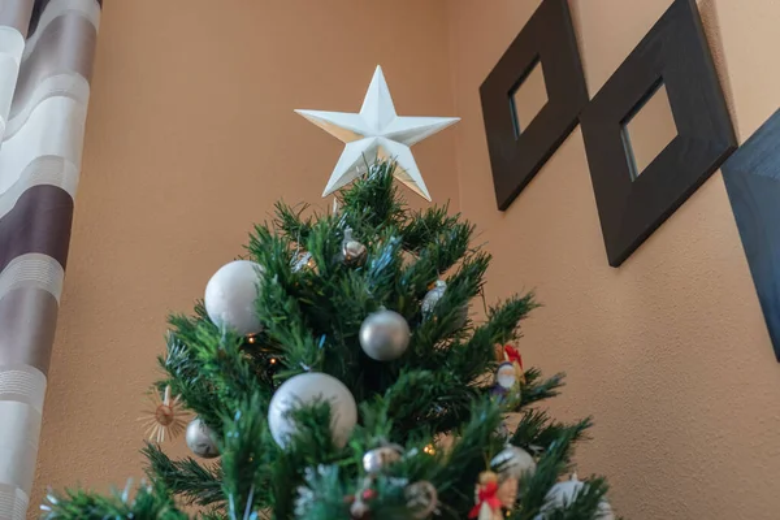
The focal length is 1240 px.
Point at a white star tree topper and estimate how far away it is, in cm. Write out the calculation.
Position in the image: (377, 137)
Edge pixels: (295, 111), (459, 120)
Size in the image = sqrt((459 - 295)**2 + (120 - 111)**2) = 164 px
Real size ~ 23.4 cm
Depth = focal length * real size / size in the image = 1240 * 23.4 / 164 = 176.9 cm
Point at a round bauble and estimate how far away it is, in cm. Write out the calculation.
Position in the image: (308, 395)
Edge pixels: (268, 407), (356, 404)
Size in the image = sqrt((356 - 268)**2 + (407 - 404)**2) = 88 px
Real size ~ 9.2 cm
Depth = focal length * real size / size in the image = 1240 * 9.2 / 88 = 129.6 cm
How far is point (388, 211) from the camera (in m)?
1.601
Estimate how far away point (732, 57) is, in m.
1.761
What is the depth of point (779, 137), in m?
1.621
